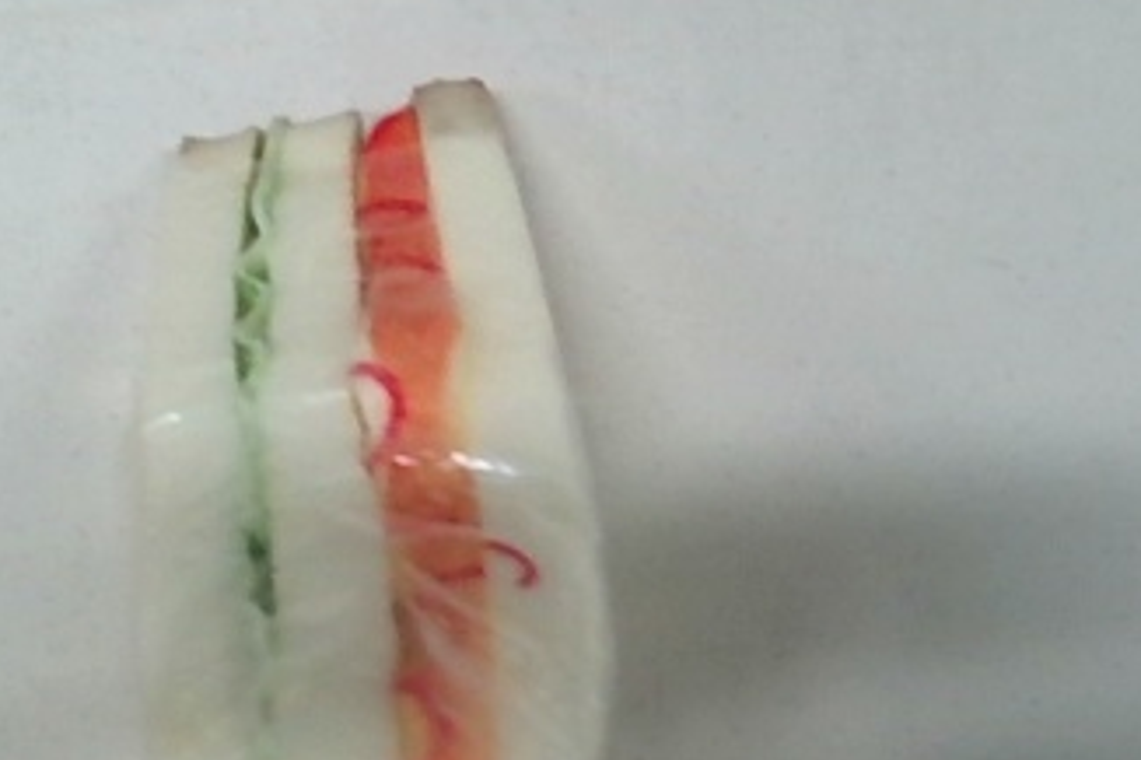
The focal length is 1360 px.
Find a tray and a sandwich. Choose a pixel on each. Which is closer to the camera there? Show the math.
Tray: pixel (1100, 309), depth ≈ 21.1 cm
Sandwich: pixel (365, 698), depth ≈ 13.0 cm
Compare the depths: 13.0 < 21.1
Answer: sandwich
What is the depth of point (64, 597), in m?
0.210
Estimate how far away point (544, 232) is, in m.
0.204
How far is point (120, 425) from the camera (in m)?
0.206
